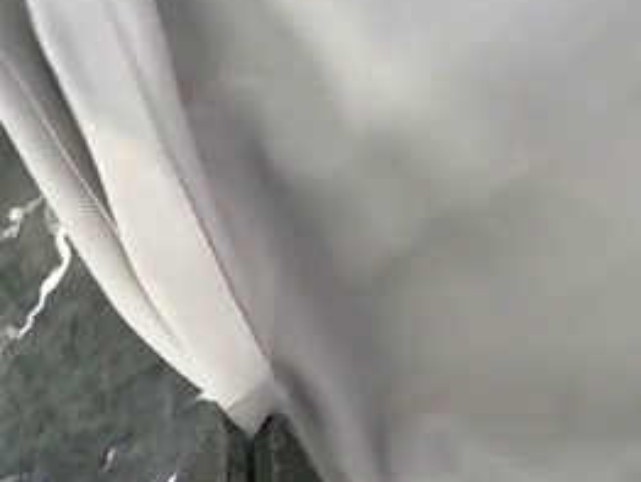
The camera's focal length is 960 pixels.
What distance separates the grey underwear at (573, 128) from the camera? about 14.8 cm
Looking at this photo, what's the depth of the spot at (35, 148)? about 16.5 cm
If I'm looking through this camera, how far away is the spot at (466, 138)? about 15.3 cm
what depth is the spot at (607, 392) at about 15.1 cm
distance from camera to the spot at (89, 143)? about 16.1 cm
What's the distance from my viewpoint to the spot at (91, 223)? about 16.4 cm
please estimate depth for the spot at (453, 444) about 15.9 cm
Depth to the spot at (598, 363), please. about 15.1 cm
